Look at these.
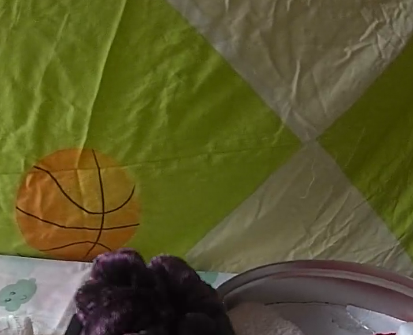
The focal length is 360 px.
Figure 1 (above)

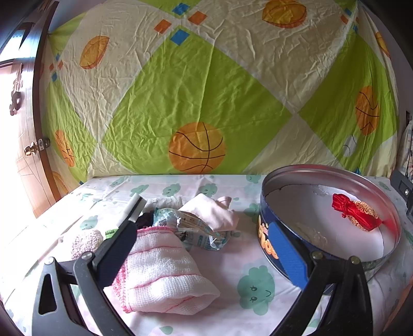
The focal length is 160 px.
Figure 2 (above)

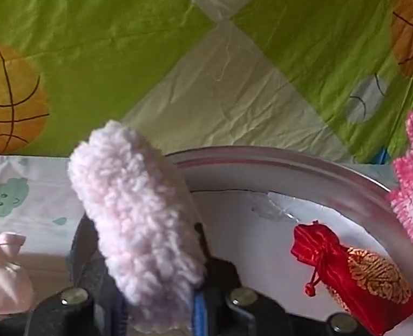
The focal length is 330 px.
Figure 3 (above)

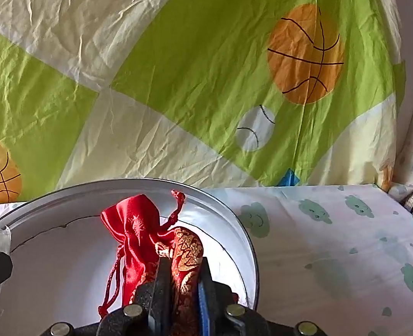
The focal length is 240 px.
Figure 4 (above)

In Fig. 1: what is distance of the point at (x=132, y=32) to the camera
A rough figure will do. 0.32 metres
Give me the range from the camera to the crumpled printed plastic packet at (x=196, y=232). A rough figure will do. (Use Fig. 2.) 0.21 metres
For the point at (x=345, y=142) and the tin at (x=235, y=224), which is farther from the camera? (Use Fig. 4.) the point at (x=345, y=142)
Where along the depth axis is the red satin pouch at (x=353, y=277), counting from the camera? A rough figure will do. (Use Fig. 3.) 0.21 metres
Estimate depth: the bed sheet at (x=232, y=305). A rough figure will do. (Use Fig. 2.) 0.13 metres
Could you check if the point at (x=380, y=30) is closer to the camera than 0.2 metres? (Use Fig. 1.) nope
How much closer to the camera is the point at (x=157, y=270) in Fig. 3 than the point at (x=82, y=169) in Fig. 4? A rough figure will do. 0.26 metres
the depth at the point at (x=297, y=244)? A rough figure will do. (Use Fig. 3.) 0.27 metres
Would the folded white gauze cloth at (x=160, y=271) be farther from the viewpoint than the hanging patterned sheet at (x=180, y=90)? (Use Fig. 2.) nope
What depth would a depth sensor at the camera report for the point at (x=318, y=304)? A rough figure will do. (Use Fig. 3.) 0.23 metres
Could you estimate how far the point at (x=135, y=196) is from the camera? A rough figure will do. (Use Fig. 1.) 0.37 metres
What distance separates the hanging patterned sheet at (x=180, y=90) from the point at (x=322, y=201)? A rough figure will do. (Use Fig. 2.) 0.40 metres
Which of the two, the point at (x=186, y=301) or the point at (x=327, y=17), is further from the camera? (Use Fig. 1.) the point at (x=327, y=17)
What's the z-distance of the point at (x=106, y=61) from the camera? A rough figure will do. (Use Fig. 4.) 0.27 metres
